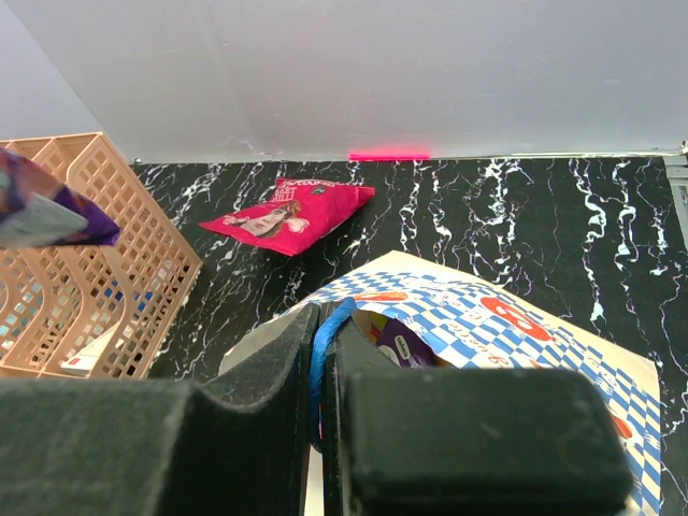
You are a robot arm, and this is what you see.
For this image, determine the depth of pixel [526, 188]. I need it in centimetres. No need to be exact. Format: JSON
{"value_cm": 67}
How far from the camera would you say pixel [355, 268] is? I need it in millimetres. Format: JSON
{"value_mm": 654}
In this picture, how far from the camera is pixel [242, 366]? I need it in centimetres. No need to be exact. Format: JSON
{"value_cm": 9}
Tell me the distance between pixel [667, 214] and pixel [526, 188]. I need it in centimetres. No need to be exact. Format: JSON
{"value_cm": 19}
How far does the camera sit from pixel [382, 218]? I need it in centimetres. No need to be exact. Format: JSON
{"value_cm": 71}
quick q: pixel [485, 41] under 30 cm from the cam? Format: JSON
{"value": false}
